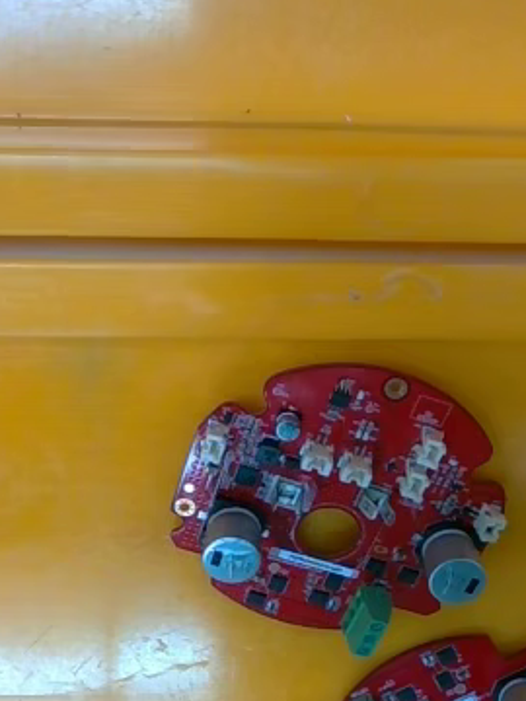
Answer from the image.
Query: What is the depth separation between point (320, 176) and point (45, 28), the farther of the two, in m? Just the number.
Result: 0.052
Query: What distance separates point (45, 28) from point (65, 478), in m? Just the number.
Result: 0.119
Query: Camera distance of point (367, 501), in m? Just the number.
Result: 0.212
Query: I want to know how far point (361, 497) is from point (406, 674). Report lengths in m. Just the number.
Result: 0.073
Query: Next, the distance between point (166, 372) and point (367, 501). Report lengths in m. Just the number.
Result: 0.067
